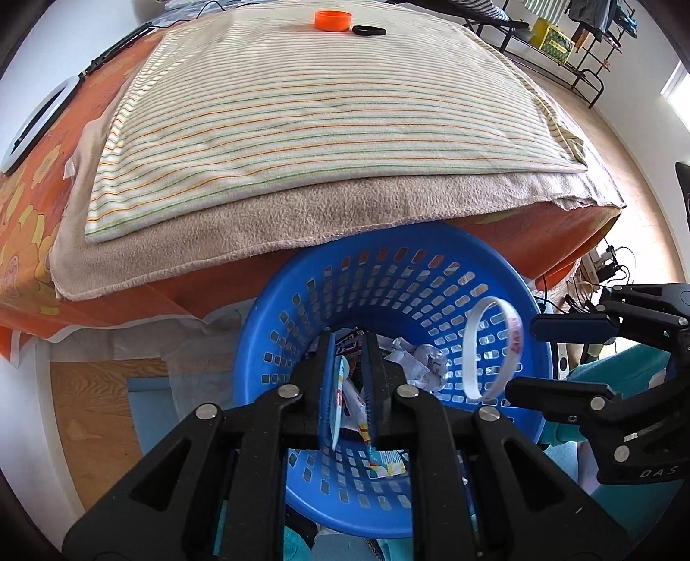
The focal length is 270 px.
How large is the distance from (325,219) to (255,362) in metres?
0.104

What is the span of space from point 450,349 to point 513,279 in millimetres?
159

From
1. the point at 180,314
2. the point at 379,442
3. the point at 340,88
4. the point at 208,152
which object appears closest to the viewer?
the point at 379,442

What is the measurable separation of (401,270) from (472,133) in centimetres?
15.0

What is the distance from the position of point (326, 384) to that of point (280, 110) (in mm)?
171

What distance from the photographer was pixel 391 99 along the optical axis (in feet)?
0.568

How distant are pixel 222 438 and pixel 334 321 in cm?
31.7

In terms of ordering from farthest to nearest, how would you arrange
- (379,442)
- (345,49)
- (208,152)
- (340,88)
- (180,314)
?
1. (180,314)
2. (345,49)
3. (340,88)
4. (208,152)
5. (379,442)

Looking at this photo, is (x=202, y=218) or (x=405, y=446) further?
(x=202, y=218)

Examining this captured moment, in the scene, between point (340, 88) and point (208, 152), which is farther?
point (340, 88)

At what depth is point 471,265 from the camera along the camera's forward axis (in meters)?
0.220

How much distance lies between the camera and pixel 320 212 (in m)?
0.134

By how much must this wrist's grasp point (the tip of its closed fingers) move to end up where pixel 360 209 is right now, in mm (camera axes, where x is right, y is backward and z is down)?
(7, -8, -68)

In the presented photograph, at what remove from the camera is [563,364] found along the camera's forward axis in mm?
407

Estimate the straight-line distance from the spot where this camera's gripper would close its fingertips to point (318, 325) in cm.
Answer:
22.3

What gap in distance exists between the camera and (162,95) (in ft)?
0.499

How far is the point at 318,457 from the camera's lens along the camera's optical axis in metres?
0.215

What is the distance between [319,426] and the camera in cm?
6.7

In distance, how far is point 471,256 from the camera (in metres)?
0.212

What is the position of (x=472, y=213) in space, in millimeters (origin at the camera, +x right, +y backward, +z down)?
(78, -149, -37)

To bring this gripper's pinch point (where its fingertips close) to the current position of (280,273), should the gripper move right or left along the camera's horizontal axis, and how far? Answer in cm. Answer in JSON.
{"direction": "left", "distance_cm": 4.4}

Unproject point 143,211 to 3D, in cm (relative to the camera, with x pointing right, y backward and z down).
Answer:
(-11.2, -11.3, -3.4)

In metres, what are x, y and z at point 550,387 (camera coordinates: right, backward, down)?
(0.089, -0.082, 0.050)

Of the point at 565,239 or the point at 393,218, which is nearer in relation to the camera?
the point at 393,218

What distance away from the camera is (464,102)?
0.191 meters

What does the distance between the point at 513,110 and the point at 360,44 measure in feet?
0.605

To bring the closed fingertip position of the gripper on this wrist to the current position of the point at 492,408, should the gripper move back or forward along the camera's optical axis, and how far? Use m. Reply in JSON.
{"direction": "back", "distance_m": 0.066}
